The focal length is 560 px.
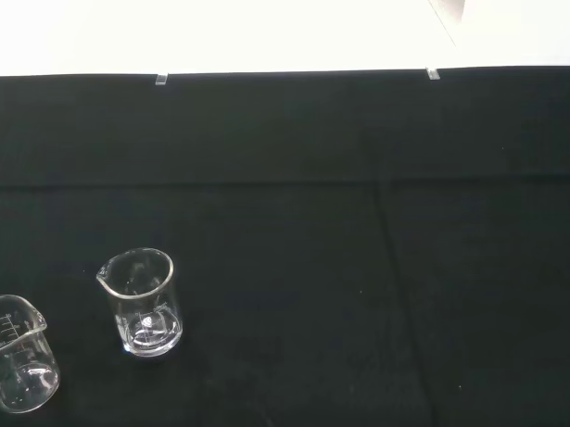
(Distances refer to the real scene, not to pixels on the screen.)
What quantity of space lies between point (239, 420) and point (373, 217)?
0.334 meters

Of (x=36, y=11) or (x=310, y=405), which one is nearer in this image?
(x=310, y=405)

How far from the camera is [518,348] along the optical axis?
0.599 meters

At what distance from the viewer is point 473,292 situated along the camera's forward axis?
0.658 meters

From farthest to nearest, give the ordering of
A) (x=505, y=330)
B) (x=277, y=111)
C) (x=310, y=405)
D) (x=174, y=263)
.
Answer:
(x=277, y=111), (x=174, y=263), (x=505, y=330), (x=310, y=405)

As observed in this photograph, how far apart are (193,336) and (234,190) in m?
0.253

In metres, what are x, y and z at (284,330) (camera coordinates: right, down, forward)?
(-0.001, 0.127, 0.613)

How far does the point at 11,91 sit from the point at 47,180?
288mm

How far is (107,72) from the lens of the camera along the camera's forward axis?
107.1cm

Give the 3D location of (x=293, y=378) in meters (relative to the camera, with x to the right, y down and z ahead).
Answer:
(0.008, 0.166, 0.569)

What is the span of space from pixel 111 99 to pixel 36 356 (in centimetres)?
57.1

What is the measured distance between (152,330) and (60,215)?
275mm

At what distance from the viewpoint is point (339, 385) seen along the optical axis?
56.3 centimetres

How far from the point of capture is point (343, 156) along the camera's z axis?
0.861 meters

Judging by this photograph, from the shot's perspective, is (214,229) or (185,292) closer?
(185,292)

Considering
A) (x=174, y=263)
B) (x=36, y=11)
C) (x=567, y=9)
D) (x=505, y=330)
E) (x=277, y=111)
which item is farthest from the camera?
(x=36, y=11)

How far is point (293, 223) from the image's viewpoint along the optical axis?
74.5 cm

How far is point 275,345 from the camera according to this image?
0.597m

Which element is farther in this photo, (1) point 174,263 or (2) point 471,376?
(1) point 174,263

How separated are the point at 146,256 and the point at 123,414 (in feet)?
0.500

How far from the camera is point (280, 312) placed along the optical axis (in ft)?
2.072

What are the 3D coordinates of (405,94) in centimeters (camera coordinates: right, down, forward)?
(21.3, -21.2, 100.8)

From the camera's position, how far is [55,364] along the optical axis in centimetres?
56.3
